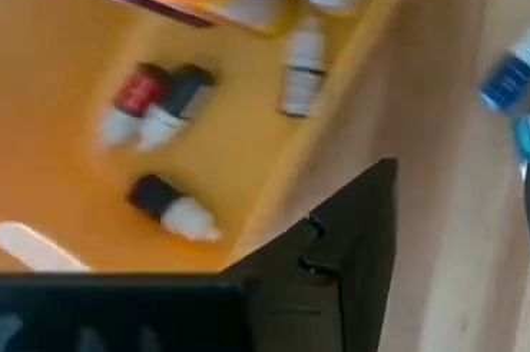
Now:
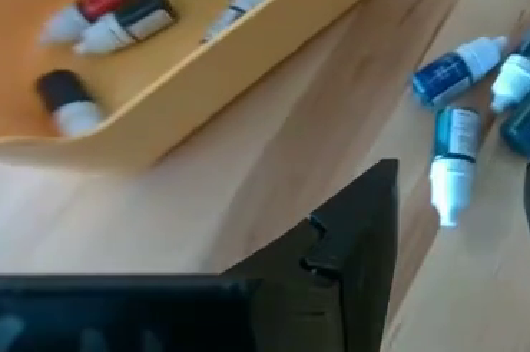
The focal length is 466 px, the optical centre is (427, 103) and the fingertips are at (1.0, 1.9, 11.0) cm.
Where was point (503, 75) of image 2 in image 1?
out of view
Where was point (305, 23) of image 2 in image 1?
[361, 71]
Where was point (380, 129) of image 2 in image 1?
[458, 143]
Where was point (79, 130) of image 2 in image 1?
[195, 231]
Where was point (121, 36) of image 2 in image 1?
[175, 123]
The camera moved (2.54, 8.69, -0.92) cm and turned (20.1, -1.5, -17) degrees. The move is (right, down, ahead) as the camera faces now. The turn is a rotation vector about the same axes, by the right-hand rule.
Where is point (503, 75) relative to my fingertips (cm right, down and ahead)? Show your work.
Same point in image 1: out of view, so can't triangulate
Depth ≈ 20.4 cm
Right of the camera = (x - centre x) * depth / focal length = (503 - 427) * 20.4 / 466 = 3.3 cm
Down from the camera = (y - centre y) * depth / focal length = (75 - 103) * 20.4 / 466 = -1.2 cm
Offset = (right, down, depth) - fingertips = (3.3, -1.2, 20.4) - (1.0, 1.9, 11.0) = (2.3, -3.1, 9.4) cm
Between the fingers? no
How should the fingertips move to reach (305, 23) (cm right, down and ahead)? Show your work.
Same point in image 1: (361, 71)
Lens distortion: small
Without the rotation = (361, 71) rotated by (-20.1, 1.5, 17) degrees = (359, 218)
Parallax in y = 218 - 23 = 195 px
Pixels from centre = 218 - 103 = 115 px
Depth = (focal length * move down - pixels from centre * move ahead) / parallax = (466 * 8.69 - 115 * (-0.92)) / 195 = (4049.54 - (-105.8)) / 195 = 4155.34 / 195 = 21.3 cm
Right of the camera = (x - centre x) * depth / focal length = (305 - 427) * 21.3 / 466 = -5.6 cm
Down from the camera = (y - centre y) * depth / focal length = (23 - 103) * 21.3 / 466 = -3.7 cm
Offset = (right, down, depth) - fingertips = (-5.6, -3.7, 21.3) - (1.0, 1.9, 11.0) = (-6.6, -5.6, 10.3) cm
Between the fingers? no
